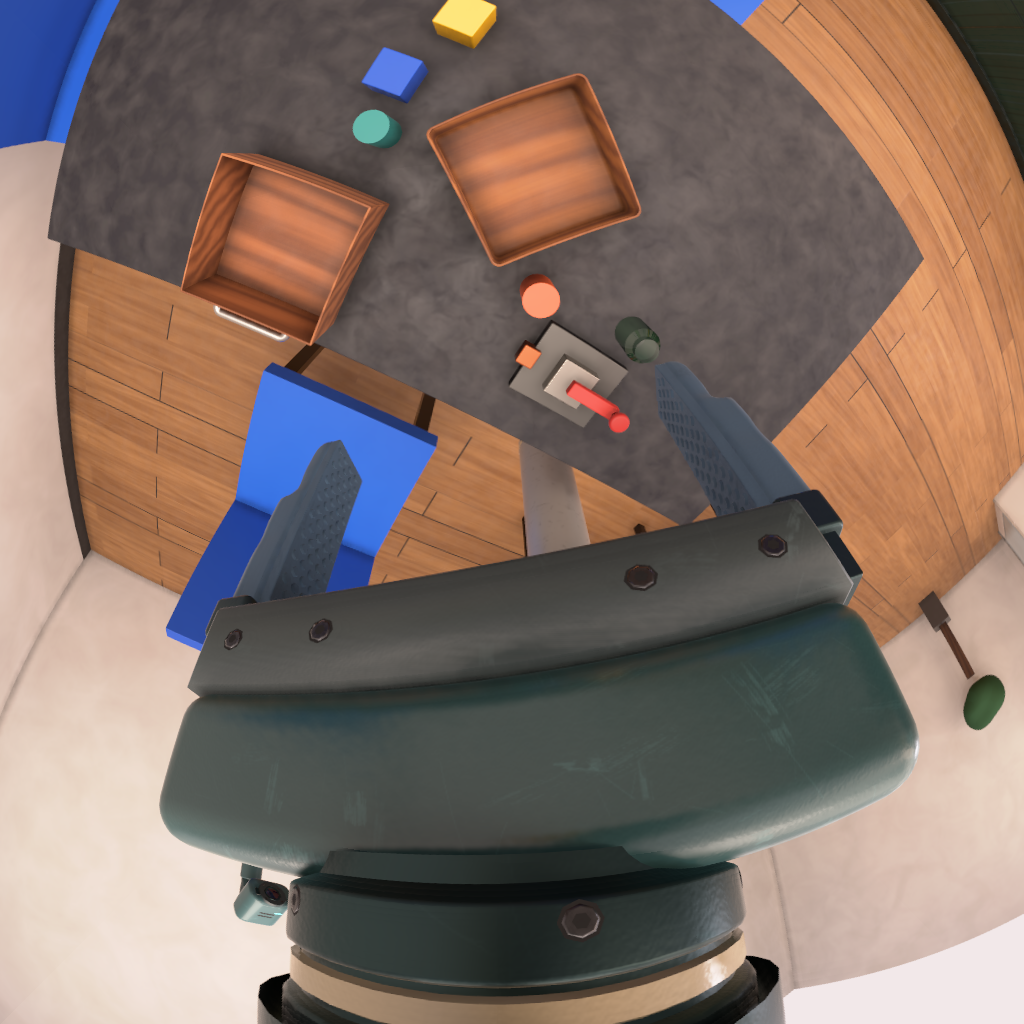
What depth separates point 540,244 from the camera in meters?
0.45

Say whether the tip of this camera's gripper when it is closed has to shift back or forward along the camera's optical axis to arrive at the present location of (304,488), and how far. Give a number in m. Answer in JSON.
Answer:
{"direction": "back", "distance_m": 0.022}

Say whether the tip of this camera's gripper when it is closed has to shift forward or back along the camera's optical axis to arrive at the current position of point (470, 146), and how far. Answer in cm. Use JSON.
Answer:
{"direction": "forward", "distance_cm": 24.6}

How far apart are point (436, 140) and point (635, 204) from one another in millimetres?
241

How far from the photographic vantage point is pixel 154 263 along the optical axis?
43.1 cm

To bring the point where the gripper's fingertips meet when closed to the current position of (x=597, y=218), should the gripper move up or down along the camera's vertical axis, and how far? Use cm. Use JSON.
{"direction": "up", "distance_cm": 32.8}

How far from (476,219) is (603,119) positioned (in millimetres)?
194

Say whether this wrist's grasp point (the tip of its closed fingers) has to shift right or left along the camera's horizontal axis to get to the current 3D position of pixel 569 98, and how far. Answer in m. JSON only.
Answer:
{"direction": "right", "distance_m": 0.071}

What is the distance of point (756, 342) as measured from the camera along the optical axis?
568 mm

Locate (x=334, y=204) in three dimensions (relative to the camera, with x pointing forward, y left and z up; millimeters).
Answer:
(427, 218, 377)

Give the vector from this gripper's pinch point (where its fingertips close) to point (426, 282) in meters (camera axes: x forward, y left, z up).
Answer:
(0.362, 0.104, 0.263)

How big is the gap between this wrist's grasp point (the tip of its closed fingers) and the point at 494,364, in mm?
477

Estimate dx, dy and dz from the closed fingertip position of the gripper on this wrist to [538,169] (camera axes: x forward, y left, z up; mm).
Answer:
(268, -36, 373)

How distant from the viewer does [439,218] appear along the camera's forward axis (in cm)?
45.7

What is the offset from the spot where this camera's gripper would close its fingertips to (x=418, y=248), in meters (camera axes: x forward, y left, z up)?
(0.332, 0.112, 0.298)

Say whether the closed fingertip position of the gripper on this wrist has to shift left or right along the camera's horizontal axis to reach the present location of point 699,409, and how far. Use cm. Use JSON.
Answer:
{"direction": "right", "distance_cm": 5.5}

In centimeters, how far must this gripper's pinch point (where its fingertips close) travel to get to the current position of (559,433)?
53.4

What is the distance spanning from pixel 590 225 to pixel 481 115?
18.5cm

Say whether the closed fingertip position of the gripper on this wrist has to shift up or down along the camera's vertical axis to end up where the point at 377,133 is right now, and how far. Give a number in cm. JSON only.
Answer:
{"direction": "up", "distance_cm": 36.3}

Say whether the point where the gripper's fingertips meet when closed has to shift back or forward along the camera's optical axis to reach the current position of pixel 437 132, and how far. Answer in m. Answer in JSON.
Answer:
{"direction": "forward", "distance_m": 0.210}
